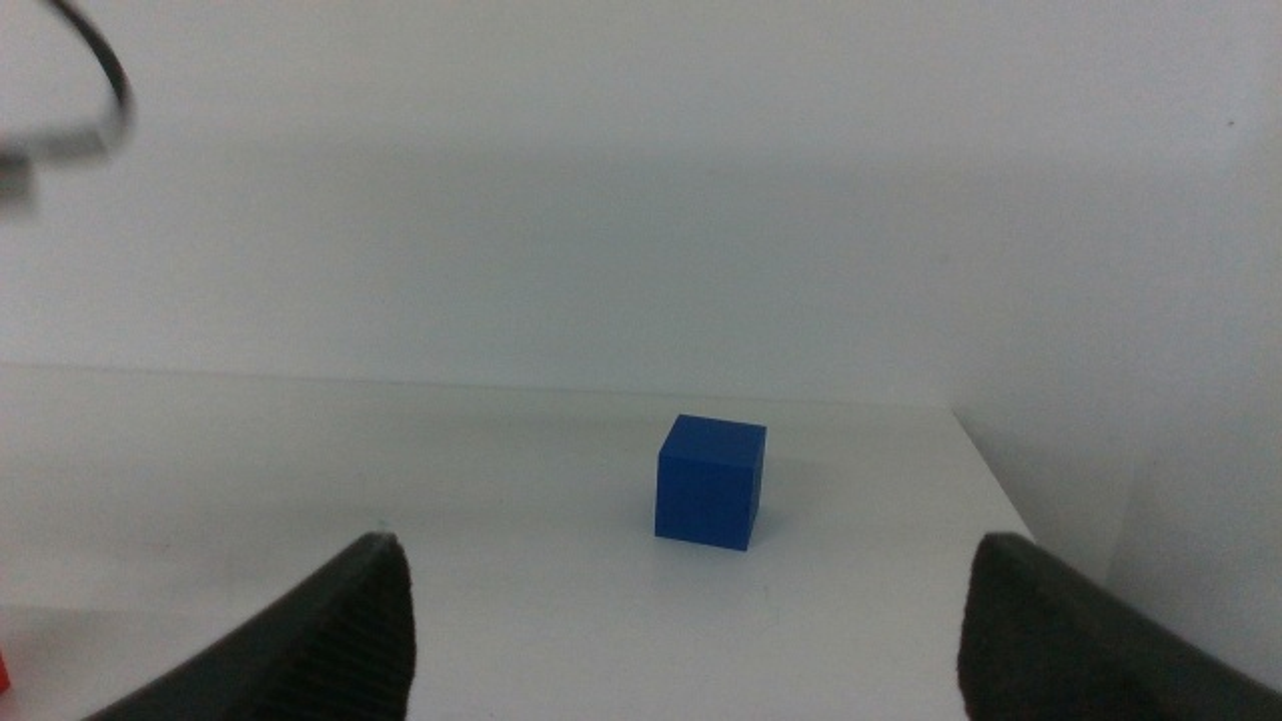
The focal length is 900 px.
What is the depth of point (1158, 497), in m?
0.638
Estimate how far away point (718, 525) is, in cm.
47.3
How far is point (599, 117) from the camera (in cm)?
58.8
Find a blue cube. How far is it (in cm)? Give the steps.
Location: (714, 449)
Endpoints: (700, 542), (717, 421)
Span in the image = √((717 - 700)² + (542 - 421)²) = 122 px
Real span ≈ 6.6 cm
Distance from the camera = focal length × real span / span in the image = 900 × 6.6 / 122 = 48.7 cm
